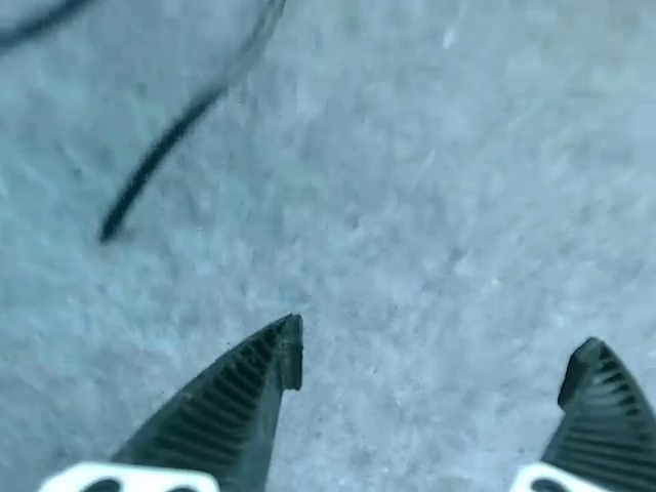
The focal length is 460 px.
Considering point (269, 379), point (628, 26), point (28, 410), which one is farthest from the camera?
point (628, 26)

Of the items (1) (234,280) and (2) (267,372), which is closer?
(2) (267,372)

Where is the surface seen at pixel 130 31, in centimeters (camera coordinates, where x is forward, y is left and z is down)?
(16.2, 7.3, -7.5)

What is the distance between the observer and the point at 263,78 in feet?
0.542

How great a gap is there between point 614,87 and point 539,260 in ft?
0.241

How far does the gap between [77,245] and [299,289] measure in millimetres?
77

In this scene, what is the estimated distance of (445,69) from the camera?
0.561ft

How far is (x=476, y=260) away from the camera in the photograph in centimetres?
16.7

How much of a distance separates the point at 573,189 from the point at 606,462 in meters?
0.118

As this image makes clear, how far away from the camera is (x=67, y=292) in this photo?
0.512ft

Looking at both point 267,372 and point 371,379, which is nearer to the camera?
point 267,372

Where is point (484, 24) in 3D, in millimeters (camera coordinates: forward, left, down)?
(173, -54, -83)

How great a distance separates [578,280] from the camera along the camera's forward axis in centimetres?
17.1

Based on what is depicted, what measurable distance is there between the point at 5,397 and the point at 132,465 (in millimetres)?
110

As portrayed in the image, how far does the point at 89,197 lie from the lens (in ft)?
0.519

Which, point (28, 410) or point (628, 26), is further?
point (628, 26)

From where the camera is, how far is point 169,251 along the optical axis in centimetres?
16.0

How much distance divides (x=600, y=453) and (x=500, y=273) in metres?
0.092

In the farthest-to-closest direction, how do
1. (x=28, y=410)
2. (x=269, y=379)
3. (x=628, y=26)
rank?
(x=628, y=26), (x=28, y=410), (x=269, y=379)

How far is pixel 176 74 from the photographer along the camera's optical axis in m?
0.163

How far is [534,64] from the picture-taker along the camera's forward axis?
0.174 metres

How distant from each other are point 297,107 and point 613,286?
0.133 m

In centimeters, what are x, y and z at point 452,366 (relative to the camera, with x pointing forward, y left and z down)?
(16.5, -4.0, 4.3)
